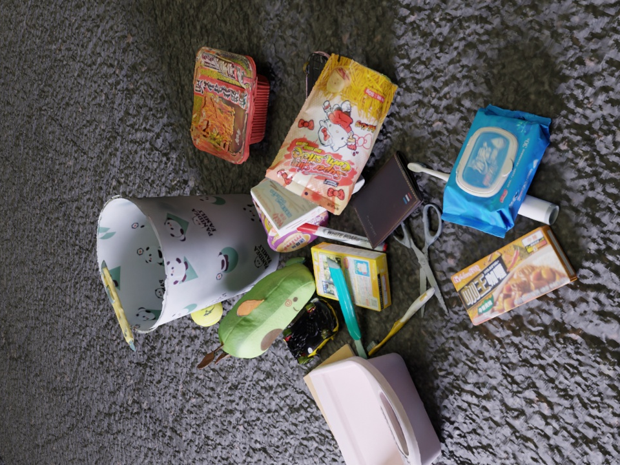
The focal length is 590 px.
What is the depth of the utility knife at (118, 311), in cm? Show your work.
Edges: (101, 263), (135, 350)
Physical size across the view: about 15.7 cm
Size in the image = sqrt((135 - 101)^2 + (350 - 263)^2) = 93 px
Distance = focal length * physical size / size in the image = 590 * 15.7 / 93 = 99.6 cm
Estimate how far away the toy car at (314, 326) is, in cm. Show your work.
Edges: (289, 351), (334, 307)
Physical size across the view: about 10.8 cm
Size in the image = sqrt((334 - 289)^2 + (351 - 307)^2) = 63 px
Distance = focal length * physical size / size in the image = 590 * 10.8 / 63 = 101.1 cm
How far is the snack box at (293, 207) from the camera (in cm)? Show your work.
Edges: (251, 190), (313, 223)
Physical size across the view: about 10.9 cm
Size in the image = sqrt((313 - 251)^2 + (223 - 190)^2) = 70 px
Distance = focal length * physical size / size in the image = 590 * 10.9 / 70 = 91.9 cm
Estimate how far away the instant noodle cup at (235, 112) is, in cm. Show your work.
Edges: (230, 52), (230, 161)
Physical size across the view: about 19.5 cm
Size in the image = 161 - 52 = 109 px
Distance = focal length * physical size / size in the image = 590 * 19.5 / 109 = 105.6 cm
